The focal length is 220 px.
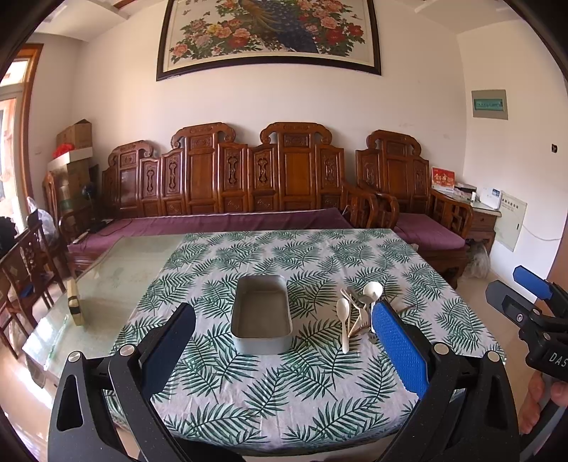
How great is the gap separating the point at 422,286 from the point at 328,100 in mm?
1440

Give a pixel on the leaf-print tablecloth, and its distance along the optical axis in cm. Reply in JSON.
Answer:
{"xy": [284, 387], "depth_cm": 32.8}

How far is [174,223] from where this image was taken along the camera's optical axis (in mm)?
1362

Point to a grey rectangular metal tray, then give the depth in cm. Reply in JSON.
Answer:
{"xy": [261, 315], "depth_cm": 50.0}

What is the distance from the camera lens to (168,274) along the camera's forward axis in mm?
639

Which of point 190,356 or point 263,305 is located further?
point 263,305

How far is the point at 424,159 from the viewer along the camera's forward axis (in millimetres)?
1514

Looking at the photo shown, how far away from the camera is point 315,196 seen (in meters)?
1.545

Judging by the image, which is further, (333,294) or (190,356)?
(333,294)

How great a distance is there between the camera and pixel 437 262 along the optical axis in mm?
1105

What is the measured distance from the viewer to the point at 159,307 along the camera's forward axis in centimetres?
50.0

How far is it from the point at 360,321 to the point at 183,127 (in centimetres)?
171.6

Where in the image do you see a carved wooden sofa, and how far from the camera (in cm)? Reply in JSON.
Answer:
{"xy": [249, 185], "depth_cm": 151.4}

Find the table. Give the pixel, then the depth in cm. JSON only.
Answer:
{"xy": [117, 274], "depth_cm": 62.0}

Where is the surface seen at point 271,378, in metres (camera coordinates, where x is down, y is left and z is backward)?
(0.251, 0.024, -0.346)

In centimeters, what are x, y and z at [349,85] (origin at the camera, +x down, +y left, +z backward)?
(-119.6, -50.1, -130.8)

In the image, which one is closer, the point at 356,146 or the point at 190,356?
the point at 190,356

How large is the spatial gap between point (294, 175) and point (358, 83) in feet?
3.053

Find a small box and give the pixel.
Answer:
(74, 302)

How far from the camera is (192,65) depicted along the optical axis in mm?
1169

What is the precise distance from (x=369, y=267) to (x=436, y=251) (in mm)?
732

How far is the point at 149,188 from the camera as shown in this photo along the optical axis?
1.484 meters
